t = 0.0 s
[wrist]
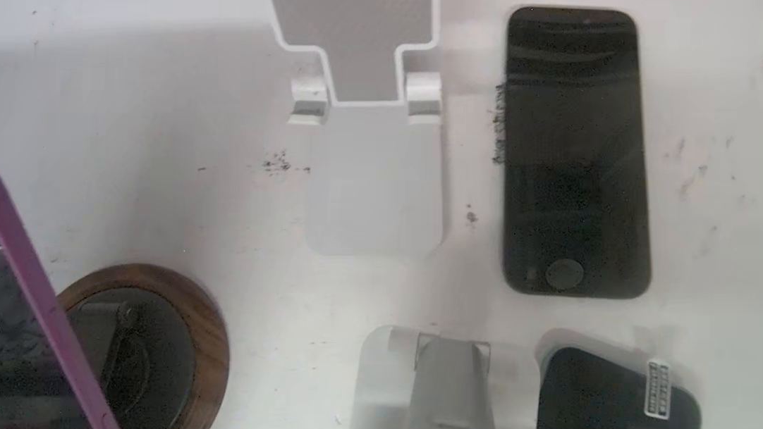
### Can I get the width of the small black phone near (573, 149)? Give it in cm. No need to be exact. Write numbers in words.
eight centimetres

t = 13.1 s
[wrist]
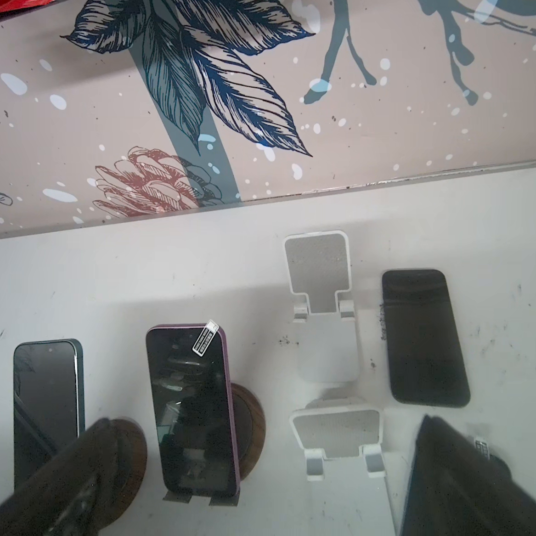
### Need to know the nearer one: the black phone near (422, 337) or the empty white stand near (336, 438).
the empty white stand

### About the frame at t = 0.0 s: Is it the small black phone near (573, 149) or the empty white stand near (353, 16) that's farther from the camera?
the small black phone

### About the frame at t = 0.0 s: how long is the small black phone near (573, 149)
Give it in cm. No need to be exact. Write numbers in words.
fifteen centimetres

